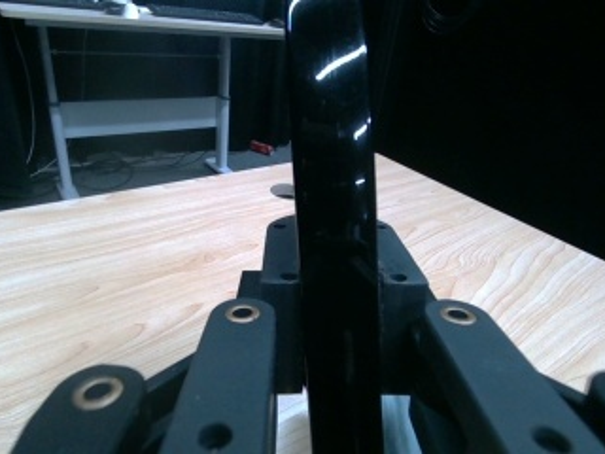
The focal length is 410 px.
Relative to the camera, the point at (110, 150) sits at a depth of 2046 millimetres.
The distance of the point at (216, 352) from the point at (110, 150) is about 2243 millimetres.
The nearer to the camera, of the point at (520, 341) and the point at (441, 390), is the point at (441, 390).
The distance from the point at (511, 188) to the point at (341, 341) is 808 millimetres.
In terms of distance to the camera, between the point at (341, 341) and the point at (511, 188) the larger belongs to the point at (511, 188).
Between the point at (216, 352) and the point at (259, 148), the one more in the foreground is the point at (216, 352).
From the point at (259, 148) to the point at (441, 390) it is 2383 millimetres.
